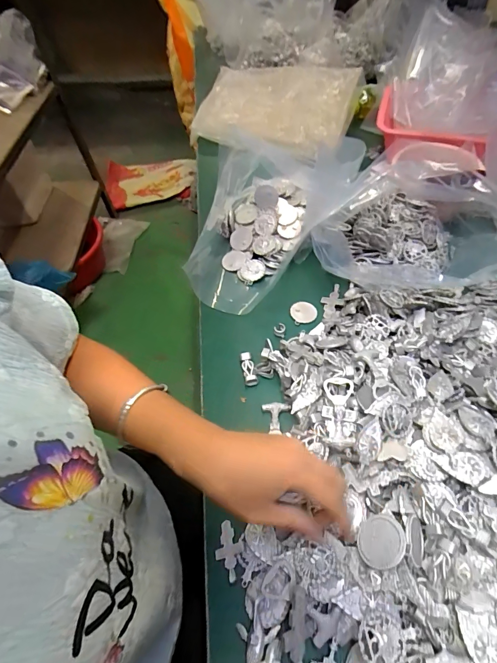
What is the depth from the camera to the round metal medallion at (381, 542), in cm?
29.4
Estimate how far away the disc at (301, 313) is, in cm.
49.9
